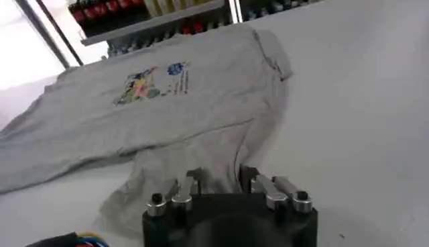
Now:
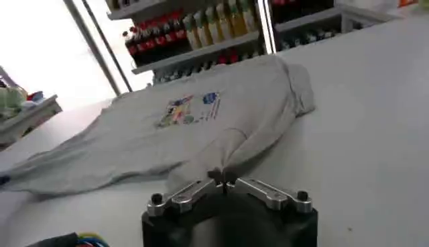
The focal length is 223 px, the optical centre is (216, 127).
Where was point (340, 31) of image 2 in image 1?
[306, 0]
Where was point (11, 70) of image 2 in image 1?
out of view
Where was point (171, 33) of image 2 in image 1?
out of view
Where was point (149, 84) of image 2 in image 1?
[103, 58]
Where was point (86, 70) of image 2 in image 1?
[22, 40]
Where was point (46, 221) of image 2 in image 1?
out of view
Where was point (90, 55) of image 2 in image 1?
[28, 22]
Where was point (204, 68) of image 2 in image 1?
[166, 38]
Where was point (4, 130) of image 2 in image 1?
out of view
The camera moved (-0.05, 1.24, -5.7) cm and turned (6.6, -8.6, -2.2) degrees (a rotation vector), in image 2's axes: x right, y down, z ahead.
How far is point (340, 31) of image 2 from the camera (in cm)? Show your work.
Same point in image 1: (306, 0)
Lens distortion: small
Corrected for the turn = (306, 0) rotated by (-6.6, 8.6, 2.2) degrees = (346, 28)
Parallax in x = 346 − 340 = 6 px, too small to triangulate
Estimated depth ≈ 130.2 cm
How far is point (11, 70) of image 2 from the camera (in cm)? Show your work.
Same point in image 1: out of view, so can't triangulate
Estimated depth ≈ 245.6 cm
